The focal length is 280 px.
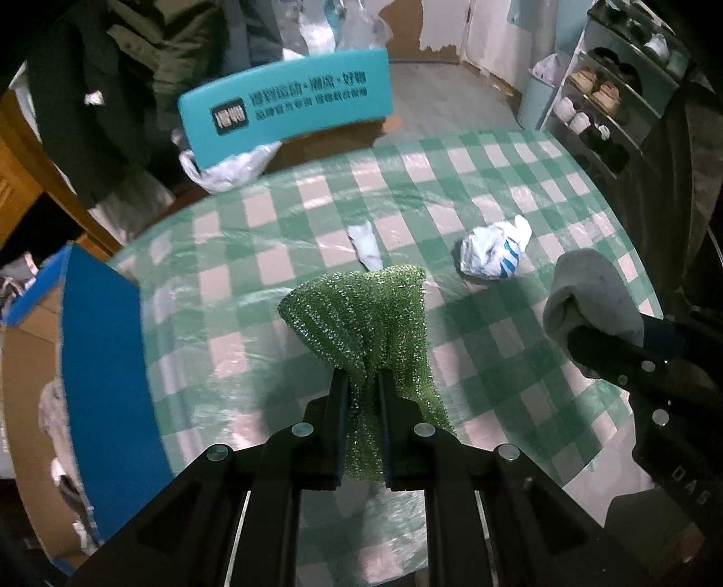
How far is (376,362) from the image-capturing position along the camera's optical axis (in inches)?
4.94

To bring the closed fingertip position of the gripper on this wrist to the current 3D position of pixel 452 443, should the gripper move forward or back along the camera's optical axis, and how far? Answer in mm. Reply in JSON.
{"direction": "back", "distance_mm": 59}

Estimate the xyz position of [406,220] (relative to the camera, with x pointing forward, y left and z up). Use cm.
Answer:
(27.3, -4.8, 8.6)

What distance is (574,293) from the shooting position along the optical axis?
0.098 meters

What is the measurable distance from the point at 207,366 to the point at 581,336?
0.855ft

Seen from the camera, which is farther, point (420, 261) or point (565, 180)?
point (565, 180)

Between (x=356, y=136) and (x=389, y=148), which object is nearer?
(x=389, y=148)

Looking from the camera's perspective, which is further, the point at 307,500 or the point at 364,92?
the point at 364,92

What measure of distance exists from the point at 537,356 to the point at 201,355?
309 mm

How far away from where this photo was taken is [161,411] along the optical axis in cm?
19.4

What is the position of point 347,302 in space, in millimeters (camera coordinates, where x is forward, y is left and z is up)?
(131, 6, 1)

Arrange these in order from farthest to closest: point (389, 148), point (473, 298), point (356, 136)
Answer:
1. point (356, 136)
2. point (389, 148)
3. point (473, 298)

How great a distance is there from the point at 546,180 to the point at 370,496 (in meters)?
0.424

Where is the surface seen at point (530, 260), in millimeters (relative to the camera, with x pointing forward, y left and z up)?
(264, -190, 49)

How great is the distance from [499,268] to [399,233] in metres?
0.105

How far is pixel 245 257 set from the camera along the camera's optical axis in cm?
24.8

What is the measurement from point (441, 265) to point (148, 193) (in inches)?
29.99

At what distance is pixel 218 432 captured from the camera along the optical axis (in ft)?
0.613

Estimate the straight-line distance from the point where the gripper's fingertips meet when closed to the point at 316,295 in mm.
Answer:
44

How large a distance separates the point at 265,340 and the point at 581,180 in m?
0.470

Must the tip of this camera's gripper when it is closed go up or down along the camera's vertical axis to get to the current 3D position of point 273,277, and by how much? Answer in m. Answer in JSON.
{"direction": "up", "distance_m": 0.060}

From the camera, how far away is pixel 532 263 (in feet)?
0.862

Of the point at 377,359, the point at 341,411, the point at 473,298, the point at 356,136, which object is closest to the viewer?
the point at 341,411

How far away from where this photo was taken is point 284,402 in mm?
208

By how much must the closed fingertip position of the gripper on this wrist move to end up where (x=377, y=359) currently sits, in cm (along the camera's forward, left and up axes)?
(-0.5, -0.9, 1.0)

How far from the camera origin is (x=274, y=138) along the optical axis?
37.3 cm

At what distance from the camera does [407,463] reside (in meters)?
0.069
